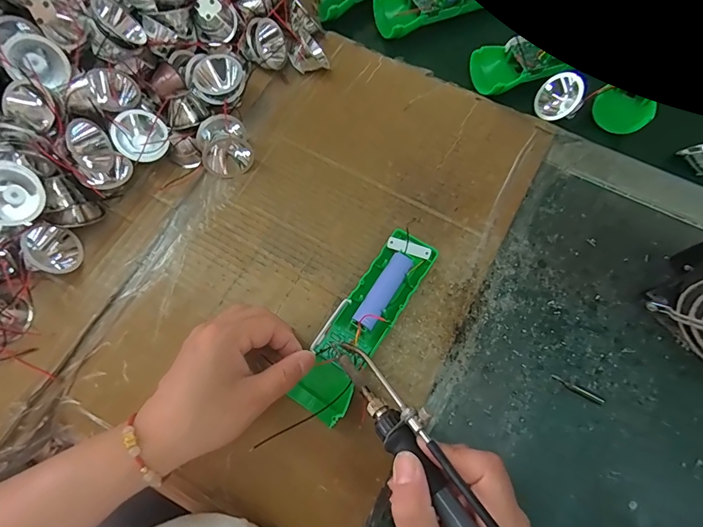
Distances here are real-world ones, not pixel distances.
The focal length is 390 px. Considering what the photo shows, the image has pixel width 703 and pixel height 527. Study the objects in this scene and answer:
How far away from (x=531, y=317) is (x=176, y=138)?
0.337 meters

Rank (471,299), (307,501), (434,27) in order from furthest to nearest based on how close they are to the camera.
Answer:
(434,27), (471,299), (307,501)

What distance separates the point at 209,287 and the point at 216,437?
0.135 m

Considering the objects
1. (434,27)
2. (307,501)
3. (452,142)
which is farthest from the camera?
(434,27)

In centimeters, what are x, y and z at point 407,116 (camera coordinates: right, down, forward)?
(5.3, -13.9, 36.9)

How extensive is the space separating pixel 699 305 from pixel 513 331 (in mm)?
120

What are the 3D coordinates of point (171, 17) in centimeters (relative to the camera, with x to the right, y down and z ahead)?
(-15.1, -20.6, 32.8)

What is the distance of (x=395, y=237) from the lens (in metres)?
0.324

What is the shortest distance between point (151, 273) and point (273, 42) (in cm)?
23.8

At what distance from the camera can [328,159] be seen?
14.30 inches

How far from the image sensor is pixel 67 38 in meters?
0.317

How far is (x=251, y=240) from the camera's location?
345 millimetres

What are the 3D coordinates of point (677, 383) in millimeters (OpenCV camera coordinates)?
(246, 90, 294)

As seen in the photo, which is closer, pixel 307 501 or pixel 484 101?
pixel 307 501

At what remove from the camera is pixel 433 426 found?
303 mm

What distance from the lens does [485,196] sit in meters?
0.343

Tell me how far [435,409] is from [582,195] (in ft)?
0.735

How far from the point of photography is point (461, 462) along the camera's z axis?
215 mm

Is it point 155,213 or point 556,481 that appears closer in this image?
point 556,481

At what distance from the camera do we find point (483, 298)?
0.326 metres

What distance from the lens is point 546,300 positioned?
323 millimetres

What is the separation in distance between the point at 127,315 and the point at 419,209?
0.263 m

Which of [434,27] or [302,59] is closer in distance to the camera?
[302,59]
